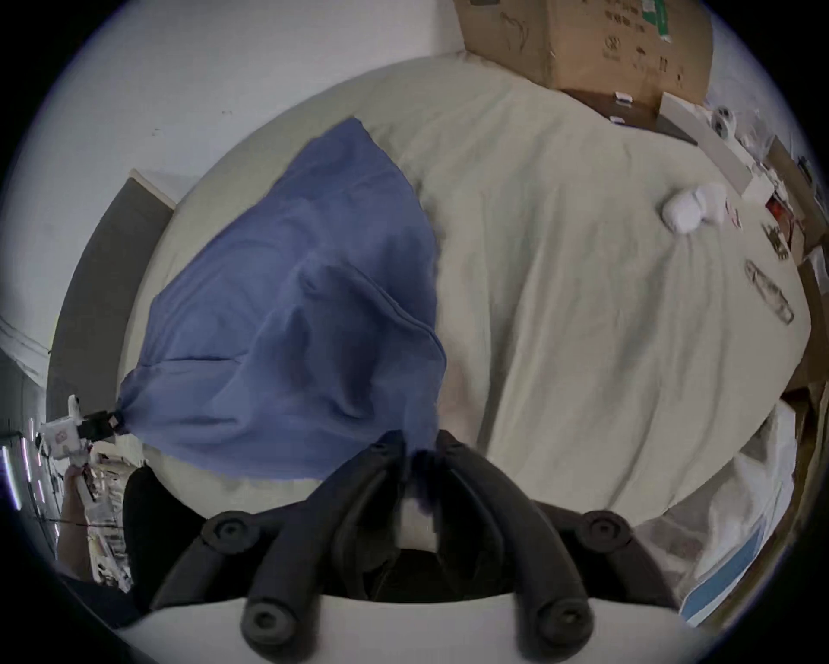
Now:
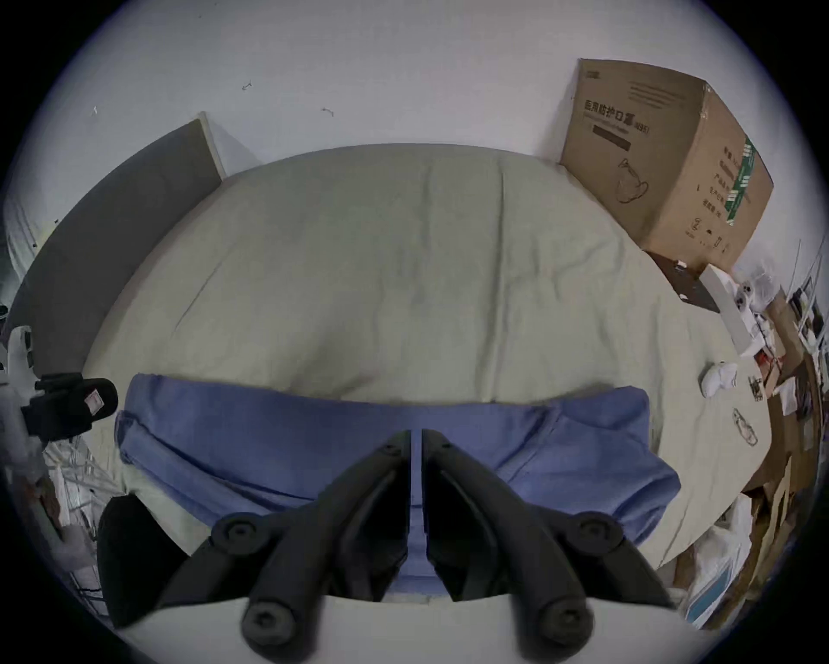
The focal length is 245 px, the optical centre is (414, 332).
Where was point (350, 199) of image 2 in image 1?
[242, 178]
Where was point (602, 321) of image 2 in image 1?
[438, 164]
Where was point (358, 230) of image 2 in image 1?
[238, 200]
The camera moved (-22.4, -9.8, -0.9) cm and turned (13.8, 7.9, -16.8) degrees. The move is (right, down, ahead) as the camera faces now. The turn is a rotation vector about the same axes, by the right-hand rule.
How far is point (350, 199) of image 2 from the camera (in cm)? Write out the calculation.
Same point in image 1: (242, 178)
Lens distortion: too large to triangulate
Depth: about 45.3 cm
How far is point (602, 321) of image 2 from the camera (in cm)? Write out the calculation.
Same point in image 1: (438, 164)
Lens distortion: too large to triangulate
Depth: about 27.5 cm
